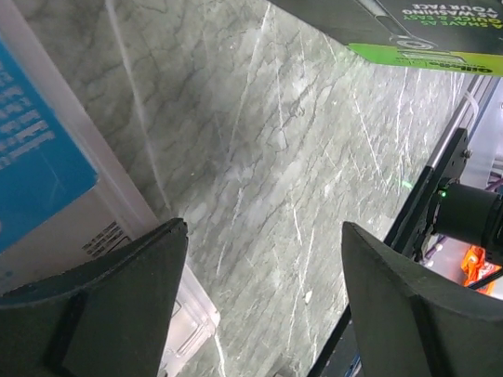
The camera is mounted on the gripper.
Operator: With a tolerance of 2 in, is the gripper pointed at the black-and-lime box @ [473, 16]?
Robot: no
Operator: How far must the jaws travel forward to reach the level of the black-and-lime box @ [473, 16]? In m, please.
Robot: The black-and-lime box @ [473, 16]: 0.043 m.
